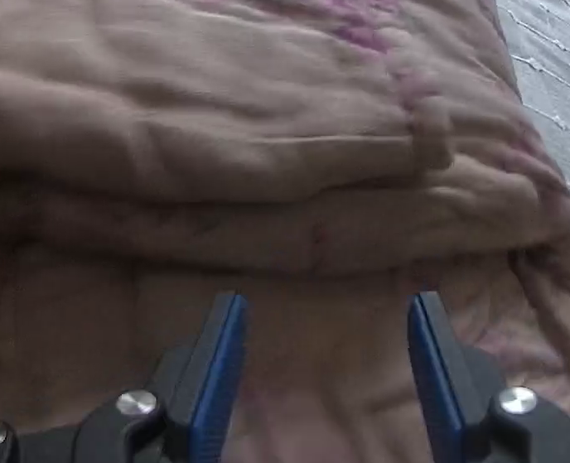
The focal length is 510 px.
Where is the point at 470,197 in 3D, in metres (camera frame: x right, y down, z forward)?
(0.073, -0.013, 0.193)

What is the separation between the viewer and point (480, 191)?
7.70 inches

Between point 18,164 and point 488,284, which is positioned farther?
point 488,284

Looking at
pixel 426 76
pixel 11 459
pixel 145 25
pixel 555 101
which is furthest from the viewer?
pixel 555 101

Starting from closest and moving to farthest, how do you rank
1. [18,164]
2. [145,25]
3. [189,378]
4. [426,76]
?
1. [189,378]
2. [18,164]
3. [145,25]
4. [426,76]

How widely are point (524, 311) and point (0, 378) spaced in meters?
0.209

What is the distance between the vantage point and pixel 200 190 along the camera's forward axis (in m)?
0.146

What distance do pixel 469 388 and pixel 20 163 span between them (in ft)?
0.401

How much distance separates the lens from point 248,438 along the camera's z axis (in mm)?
145

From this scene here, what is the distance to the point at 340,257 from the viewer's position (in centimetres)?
17.8

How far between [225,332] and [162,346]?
5.5 centimetres

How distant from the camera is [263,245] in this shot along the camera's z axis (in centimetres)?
16.6

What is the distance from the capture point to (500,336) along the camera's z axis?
0.197 m

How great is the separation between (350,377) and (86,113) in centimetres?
11.7

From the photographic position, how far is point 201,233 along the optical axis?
0.157m

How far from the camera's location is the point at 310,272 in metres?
0.177

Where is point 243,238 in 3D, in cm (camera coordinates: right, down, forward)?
(-1.3, 0.2, 16.2)

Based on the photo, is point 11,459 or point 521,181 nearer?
point 11,459

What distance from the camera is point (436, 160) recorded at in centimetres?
17.6

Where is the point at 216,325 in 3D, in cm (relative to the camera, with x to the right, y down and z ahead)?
(-1.4, 1.9, 10.4)

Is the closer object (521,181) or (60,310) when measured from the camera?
(60,310)

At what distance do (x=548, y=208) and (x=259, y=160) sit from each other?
152 millimetres

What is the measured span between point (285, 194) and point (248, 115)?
0.027m
